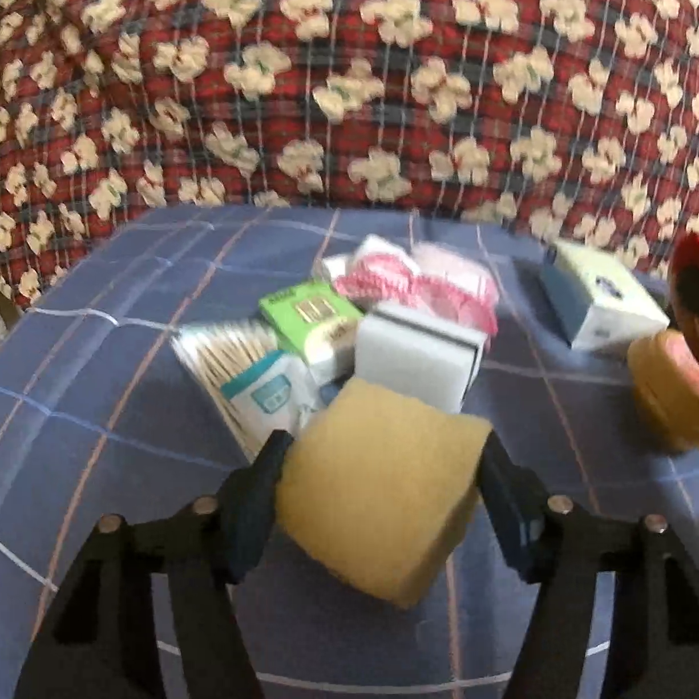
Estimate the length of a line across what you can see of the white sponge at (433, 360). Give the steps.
Actual size ≈ 5.7 cm
Edge pixels: (357, 333), (476, 376)
Apparent size = sqrt((476 - 357)^2 + (376 - 333)^2) = 127 px
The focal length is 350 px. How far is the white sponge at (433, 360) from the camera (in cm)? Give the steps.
Distance from the camera = focal length * actual size / apparent size = 350 * 5.7 / 127 = 15.7 cm
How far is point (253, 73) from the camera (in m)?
0.285
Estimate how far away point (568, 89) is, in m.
0.295
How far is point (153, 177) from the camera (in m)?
0.384
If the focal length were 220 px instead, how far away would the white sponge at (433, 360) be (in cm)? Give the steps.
Distance from the camera = focal length * actual size / apparent size = 220 * 5.7 / 127 = 9.9 cm
